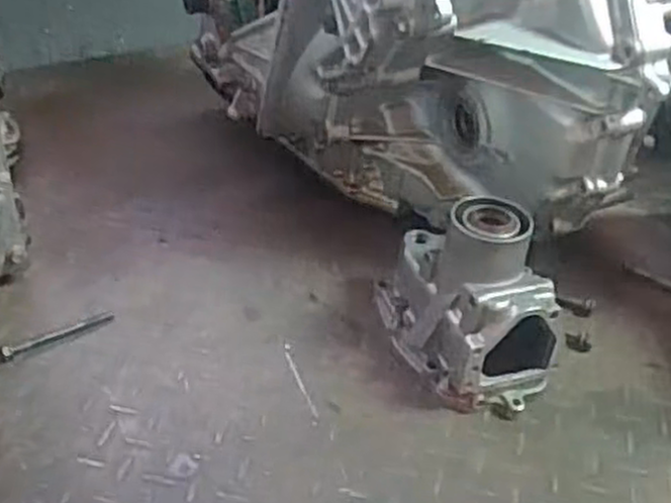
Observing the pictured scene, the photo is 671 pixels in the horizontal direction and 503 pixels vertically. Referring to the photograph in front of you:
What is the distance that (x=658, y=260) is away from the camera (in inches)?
32.76

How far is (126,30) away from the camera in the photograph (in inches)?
94.20

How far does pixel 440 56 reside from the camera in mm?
682

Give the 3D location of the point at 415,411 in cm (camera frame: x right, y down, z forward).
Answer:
(6.5, 12.9, 63.3)

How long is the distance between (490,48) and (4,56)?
204.5cm

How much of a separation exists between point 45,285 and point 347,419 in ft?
1.084

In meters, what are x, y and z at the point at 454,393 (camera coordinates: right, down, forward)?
(0.096, 0.115, 0.638)

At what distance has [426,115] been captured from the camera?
802 millimetres

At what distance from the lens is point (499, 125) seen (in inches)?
28.94

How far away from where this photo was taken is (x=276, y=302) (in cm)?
74.0

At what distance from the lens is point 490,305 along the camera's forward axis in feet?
1.977

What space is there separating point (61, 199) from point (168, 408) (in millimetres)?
332

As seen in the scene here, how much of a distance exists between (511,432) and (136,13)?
210.5 centimetres

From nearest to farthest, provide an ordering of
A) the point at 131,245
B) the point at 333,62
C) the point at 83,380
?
the point at 83,380 → the point at 333,62 → the point at 131,245

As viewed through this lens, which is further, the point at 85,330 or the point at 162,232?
the point at 162,232

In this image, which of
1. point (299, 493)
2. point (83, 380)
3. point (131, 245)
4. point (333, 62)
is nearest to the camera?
point (299, 493)

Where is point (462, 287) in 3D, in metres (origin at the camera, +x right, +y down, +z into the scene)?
(0.102, 0.029, 0.634)

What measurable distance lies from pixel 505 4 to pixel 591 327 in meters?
0.307

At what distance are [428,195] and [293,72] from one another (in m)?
0.196

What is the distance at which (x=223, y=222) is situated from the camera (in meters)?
0.838

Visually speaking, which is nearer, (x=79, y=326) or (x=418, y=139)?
(x=79, y=326)

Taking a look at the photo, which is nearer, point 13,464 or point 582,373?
point 13,464

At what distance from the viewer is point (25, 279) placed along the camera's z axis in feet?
2.444
